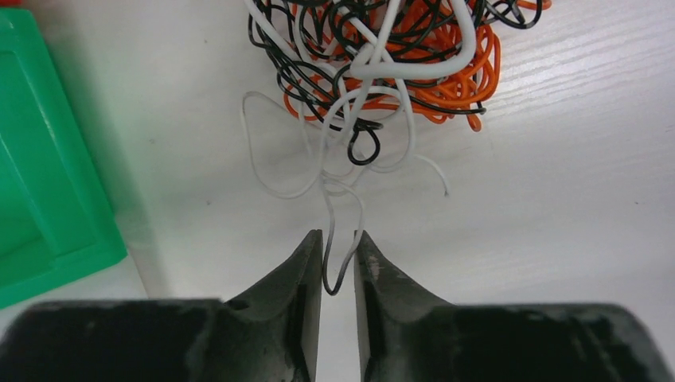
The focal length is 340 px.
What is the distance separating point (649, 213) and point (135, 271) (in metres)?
0.290

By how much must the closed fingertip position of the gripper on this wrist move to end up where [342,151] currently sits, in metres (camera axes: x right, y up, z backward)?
(0.002, 0.038, -0.017)

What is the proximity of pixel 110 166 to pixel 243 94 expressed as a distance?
9.8 cm

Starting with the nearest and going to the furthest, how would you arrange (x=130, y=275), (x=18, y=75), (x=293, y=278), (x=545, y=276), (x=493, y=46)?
1. (x=293, y=278)
2. (x=493, y=46)
3. (x=18, y=75)
4. (x=545, y=276)
5. (x=130, y=275)

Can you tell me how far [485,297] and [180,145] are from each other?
0.183 m

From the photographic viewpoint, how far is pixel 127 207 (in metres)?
0.206

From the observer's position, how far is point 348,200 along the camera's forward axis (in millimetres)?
177

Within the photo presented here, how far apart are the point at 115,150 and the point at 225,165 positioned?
0.066 metres

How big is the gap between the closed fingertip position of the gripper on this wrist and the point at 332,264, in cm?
5.2

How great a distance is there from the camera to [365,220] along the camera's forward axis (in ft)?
0.591

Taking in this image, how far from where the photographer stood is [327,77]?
10.8 cm

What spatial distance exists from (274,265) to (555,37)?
0.578 feet

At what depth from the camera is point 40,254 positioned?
0.176 metres

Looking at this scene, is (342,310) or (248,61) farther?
(342,310)

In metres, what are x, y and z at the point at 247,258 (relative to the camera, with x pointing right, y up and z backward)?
(-0.057, -0.040, -0.206)

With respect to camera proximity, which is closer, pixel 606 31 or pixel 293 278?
pixel 293 278

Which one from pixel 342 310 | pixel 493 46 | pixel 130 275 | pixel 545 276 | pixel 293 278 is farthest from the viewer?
pixel 130 275

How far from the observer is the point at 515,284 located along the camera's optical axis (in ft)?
0.591

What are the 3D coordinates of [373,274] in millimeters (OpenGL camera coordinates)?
(8, -22, -92)

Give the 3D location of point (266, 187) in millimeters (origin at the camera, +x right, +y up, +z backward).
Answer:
(-41, 2, -183)

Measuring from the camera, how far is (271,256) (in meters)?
0.202

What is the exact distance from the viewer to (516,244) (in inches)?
6.71

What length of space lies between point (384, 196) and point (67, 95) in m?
0.176

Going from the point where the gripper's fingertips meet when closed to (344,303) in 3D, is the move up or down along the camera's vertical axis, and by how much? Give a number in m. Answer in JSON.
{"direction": "down", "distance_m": 0.049}

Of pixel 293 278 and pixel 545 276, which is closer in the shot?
pixel 293 278

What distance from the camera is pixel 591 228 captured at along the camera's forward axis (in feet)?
0.524

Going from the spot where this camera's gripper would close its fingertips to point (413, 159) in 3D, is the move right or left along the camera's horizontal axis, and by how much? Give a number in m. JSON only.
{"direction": "right", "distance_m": 0.035}
